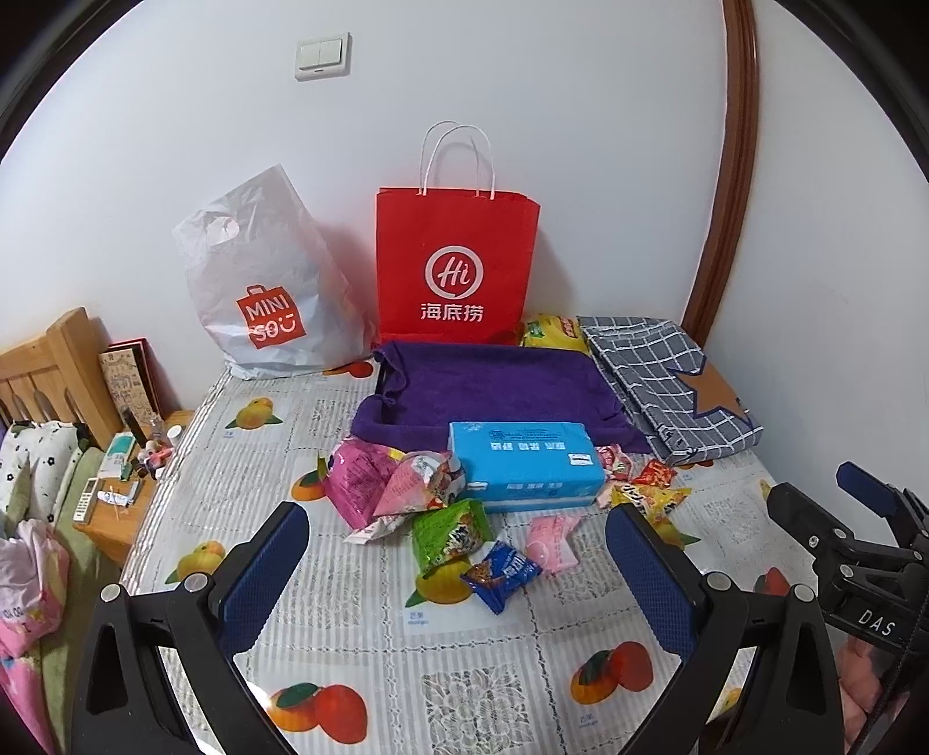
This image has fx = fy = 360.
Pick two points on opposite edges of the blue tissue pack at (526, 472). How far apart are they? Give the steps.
Physical size: about 9.2 cm
Endpoints: (526, 422), (526, 509)
Size in pixels = 509 - 422 = 87 px
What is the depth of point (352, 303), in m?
0.526
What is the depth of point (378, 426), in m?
0.397
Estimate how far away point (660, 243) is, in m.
0.601
